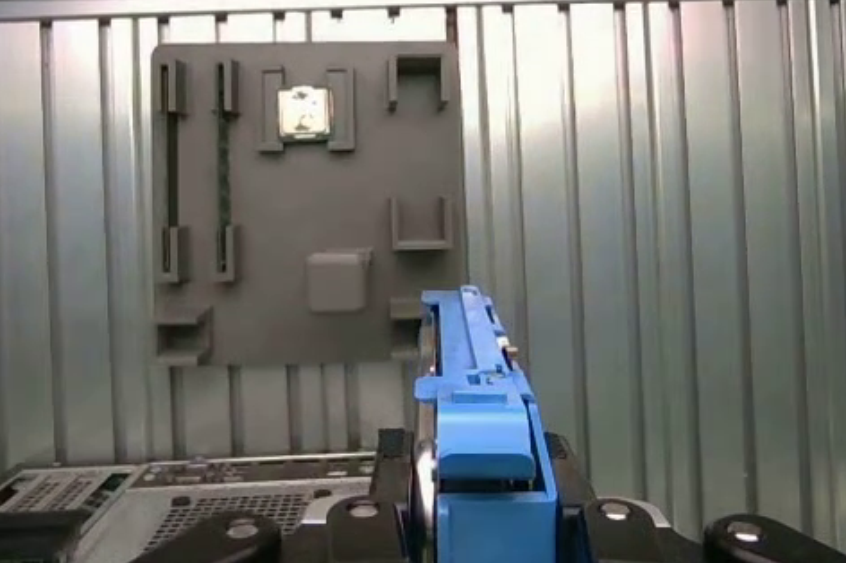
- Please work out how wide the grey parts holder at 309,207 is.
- 20.4 centimeters
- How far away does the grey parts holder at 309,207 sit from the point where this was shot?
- 47.6 centimeters
